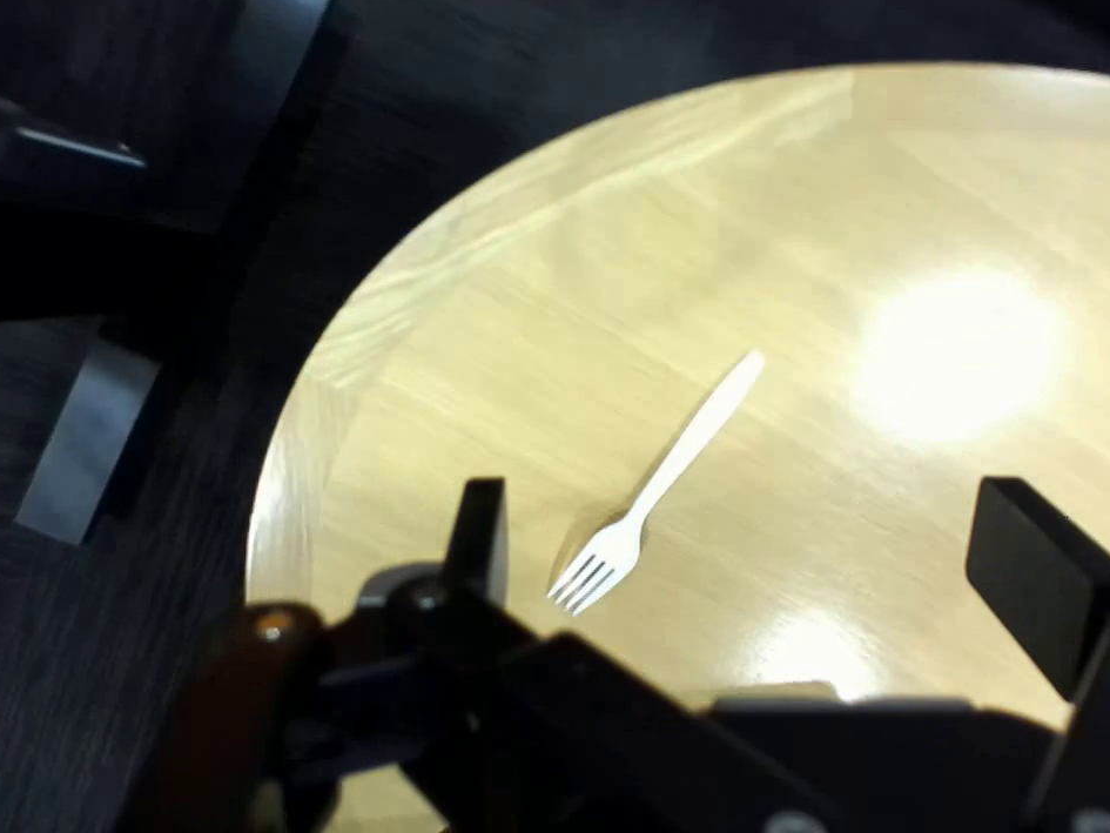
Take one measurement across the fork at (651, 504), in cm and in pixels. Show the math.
Real size ≈ 15.4 cm
Edge pixels: (564, 609), (761, 373)
Apparent size = sqrt((761 - 564)^2 + (609 - 373)^2) = 307 px
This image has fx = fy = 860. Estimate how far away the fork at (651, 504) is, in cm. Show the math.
Depth = focal length * real size / apparent size = 860 * 15.4 / 307 = 43.1 cm
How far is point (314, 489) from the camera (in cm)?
41.3
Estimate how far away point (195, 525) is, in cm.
93.8
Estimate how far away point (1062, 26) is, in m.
0.95
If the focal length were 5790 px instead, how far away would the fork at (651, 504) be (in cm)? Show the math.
Depth = focal length * real size / apparent size = 5790 * 15.4 / 307 = 290.4 cm
